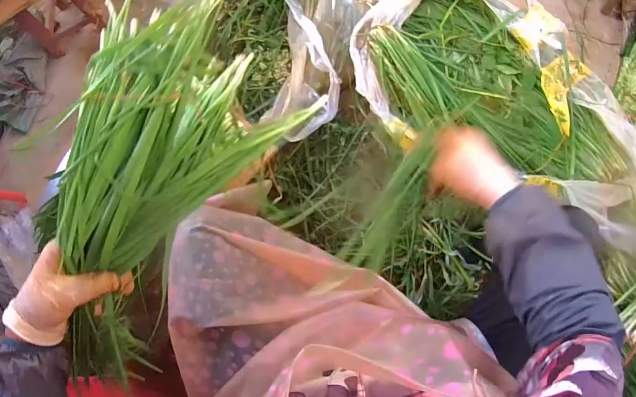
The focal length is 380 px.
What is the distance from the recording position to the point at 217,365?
0.47m

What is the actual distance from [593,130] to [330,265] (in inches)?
21.38

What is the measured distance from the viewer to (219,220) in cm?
54.0

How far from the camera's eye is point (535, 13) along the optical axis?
1.915 ft

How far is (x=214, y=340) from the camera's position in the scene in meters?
0.47

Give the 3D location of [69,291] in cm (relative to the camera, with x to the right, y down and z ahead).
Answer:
(-19.4, 7.9, 25.0)

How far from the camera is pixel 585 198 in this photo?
1.615 ft

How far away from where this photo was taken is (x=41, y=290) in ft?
0.79

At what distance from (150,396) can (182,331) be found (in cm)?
27.7

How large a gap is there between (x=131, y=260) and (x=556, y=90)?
680 millimetres

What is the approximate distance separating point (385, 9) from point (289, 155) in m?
0.41

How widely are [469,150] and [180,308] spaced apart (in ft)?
1.32

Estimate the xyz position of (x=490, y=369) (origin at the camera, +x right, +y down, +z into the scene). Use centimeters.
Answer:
(17.9, 17.9, 33.7)

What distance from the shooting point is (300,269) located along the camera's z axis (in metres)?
0.54

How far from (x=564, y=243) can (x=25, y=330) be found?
49.8cm

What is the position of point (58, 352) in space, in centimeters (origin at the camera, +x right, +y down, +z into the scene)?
(-22.6, 14.5, 26.2)

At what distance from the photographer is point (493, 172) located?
380 millimetres

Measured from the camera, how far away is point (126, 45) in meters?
0.24
